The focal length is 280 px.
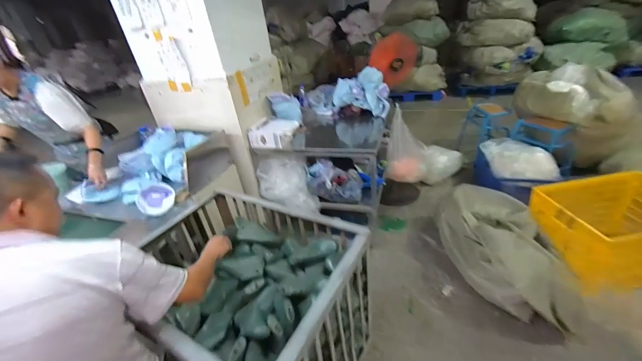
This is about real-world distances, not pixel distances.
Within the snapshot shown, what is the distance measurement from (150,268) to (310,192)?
1.30 meters

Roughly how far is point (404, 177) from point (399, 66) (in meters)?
0.94

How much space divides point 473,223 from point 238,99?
1.51m

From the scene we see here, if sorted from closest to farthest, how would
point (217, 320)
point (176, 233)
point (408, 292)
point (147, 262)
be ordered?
point (147, 262) → point (217, 320) → point (176, 233) → point (408, 292)

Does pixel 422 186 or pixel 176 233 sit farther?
pixel 422 186

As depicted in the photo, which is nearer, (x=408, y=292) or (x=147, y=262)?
(x=147, y=262)

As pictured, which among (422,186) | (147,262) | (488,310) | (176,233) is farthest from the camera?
(422,186)

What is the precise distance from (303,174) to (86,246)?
132.9cm

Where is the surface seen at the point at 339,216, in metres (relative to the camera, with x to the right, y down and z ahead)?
(0.132, 0.253, 2.009)

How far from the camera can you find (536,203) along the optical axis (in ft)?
5.47

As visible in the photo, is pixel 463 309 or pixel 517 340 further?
pixel 463 309

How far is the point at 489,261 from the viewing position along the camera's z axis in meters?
1.42

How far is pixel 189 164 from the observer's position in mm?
1526

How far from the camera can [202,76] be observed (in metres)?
1.69

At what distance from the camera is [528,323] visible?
4.459ft

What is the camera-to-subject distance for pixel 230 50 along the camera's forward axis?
1673mm

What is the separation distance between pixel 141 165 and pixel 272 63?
110.2cm

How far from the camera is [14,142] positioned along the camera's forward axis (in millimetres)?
1694

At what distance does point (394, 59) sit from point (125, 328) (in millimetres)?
2425

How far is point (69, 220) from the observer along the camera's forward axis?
1.40m

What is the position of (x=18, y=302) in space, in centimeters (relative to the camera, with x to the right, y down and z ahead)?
(-57.6, 23.2, 54.1)

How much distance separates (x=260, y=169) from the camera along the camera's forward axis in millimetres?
1953

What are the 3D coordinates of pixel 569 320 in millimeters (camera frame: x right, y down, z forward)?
(1136, 640, 1300)
